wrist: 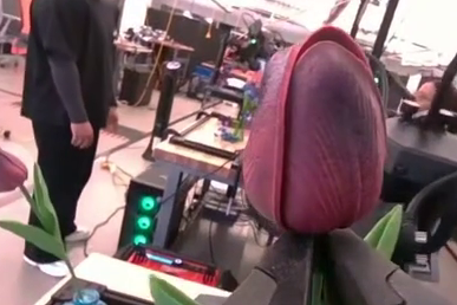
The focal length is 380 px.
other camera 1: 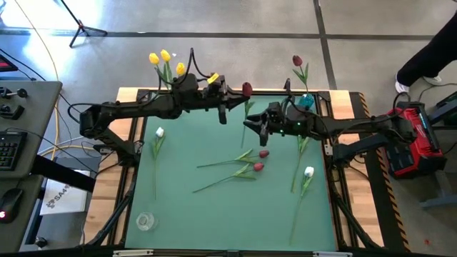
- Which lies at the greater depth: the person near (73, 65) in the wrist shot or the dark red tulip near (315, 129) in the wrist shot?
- the person
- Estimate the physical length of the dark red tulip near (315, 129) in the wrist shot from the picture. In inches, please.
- ~2.1 in
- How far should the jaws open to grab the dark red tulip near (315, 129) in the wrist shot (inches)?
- ~1.4 in
